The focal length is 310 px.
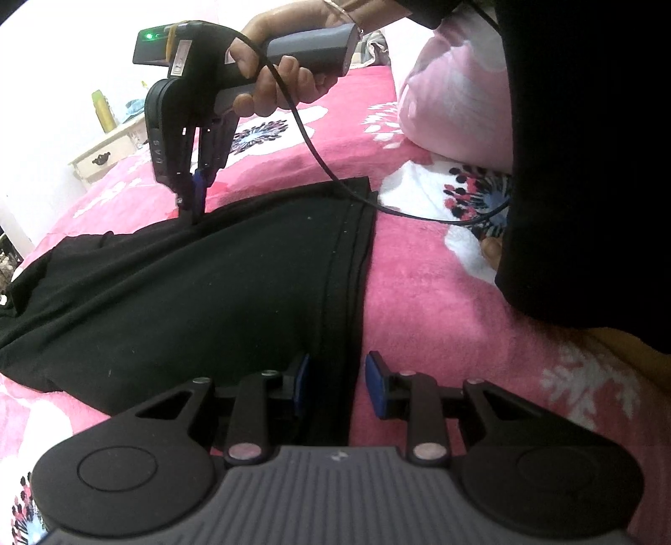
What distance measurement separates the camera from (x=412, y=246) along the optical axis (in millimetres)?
214

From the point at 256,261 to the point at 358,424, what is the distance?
0.135 meters

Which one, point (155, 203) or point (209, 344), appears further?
point (155, 203)

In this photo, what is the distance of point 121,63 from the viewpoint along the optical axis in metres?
0.968

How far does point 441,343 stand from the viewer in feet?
0.523

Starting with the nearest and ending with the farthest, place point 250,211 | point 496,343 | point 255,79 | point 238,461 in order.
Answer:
point 238,461 → point 496,343 → point 255,79 → point 250,211

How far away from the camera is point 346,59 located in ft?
0.588

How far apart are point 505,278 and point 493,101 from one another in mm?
144

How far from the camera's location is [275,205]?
0.269 meters

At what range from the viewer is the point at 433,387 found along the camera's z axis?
0.302 feet

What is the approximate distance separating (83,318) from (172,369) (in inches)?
5.65

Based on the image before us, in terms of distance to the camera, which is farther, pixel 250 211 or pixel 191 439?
pixel 250 211

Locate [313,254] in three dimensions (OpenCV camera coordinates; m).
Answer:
(-0.013, -0.024, 0.214)

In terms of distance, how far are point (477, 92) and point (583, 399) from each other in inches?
8.77

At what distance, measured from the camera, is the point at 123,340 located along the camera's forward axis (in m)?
0.190

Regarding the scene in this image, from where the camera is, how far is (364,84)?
22.31 inches

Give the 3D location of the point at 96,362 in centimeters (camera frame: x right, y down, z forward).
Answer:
(-17.5, 5.4, 18.0)

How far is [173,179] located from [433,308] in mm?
210

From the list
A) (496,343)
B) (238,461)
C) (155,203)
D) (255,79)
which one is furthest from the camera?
(155,203)

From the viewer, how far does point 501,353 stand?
0.487 ft

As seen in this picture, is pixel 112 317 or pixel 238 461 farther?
pixel 112 317

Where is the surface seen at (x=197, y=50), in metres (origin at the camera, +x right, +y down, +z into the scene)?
(-0.101, -0.179, 0.167)

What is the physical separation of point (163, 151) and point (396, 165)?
0.695 ft
